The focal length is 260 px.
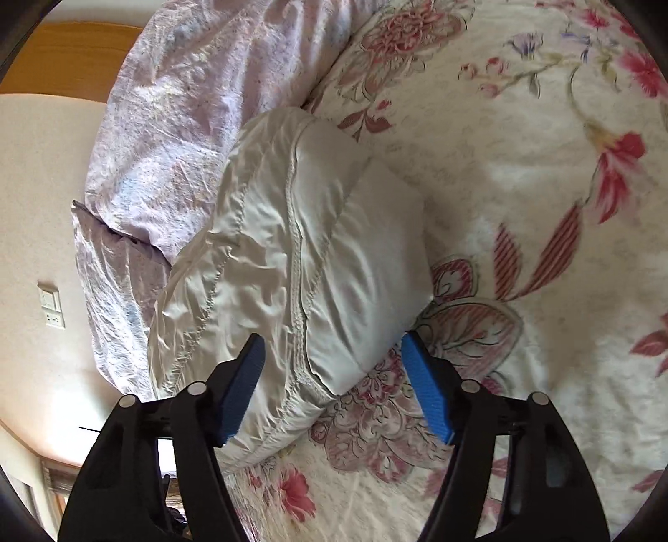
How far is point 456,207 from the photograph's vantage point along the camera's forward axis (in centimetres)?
11.1

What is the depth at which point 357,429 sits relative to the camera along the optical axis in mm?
129

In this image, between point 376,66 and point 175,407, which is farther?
point 376,66

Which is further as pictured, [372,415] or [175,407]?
[372,415]

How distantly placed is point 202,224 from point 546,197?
1.239 feet

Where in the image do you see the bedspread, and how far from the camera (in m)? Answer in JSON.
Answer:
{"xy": [522, 167], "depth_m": 0.086}

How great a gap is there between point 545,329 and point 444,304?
48mm

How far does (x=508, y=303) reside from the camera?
0.086 meters

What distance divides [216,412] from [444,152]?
0.156 metres

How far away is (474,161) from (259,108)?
0.835ft

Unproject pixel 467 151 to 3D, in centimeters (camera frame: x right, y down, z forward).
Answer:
(6.9, -6.2, 10.9)

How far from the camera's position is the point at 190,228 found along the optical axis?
33.6 centimetres

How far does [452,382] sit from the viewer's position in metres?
0.075

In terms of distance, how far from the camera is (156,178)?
0.280 metres

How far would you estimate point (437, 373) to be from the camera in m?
0.080

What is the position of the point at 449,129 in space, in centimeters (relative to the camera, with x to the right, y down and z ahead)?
(6.5, -8.0, 11.9)

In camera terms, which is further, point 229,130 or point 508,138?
point 229,130

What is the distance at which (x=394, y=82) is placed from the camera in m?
0.160
